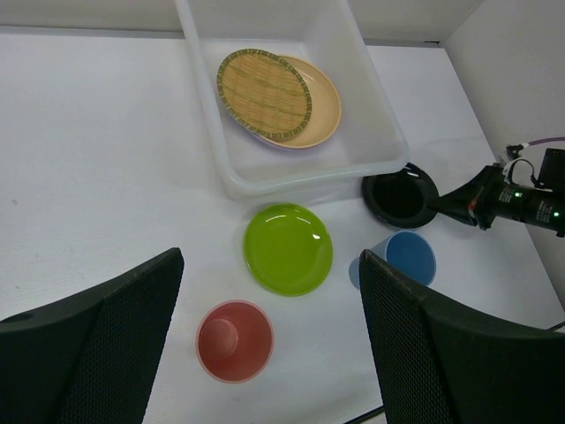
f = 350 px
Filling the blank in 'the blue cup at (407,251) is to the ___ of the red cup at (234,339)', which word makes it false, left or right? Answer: left
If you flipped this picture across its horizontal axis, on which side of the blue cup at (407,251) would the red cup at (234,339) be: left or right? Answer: left
